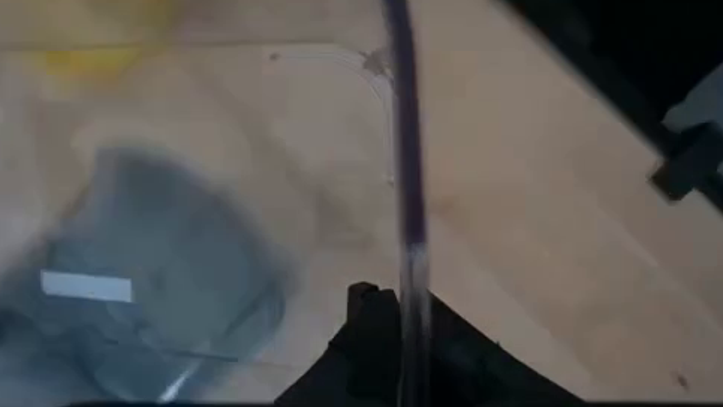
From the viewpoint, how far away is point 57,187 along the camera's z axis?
37.5 cm

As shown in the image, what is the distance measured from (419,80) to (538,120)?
9.6 cm

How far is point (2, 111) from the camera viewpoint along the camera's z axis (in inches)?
15.76

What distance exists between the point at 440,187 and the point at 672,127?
180mm

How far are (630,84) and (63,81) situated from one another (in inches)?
17.78

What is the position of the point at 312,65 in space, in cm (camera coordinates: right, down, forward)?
(-3.9, -10.9, 39.0)

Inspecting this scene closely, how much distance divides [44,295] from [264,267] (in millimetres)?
154

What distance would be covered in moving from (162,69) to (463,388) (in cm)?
40.2

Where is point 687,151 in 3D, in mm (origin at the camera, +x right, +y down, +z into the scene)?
(246, -39, 365)

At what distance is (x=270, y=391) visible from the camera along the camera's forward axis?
0.340 m

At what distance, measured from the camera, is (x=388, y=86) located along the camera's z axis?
379 millimetres

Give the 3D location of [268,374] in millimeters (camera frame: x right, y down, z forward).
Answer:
(-67, 124, 344)

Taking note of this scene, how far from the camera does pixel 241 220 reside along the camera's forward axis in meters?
0.366

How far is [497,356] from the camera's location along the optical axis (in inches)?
2.78

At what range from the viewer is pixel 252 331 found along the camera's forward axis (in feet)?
1.150

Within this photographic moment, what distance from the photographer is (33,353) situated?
12.84 inches

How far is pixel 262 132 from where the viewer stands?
0.387m

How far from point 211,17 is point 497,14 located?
0.228m
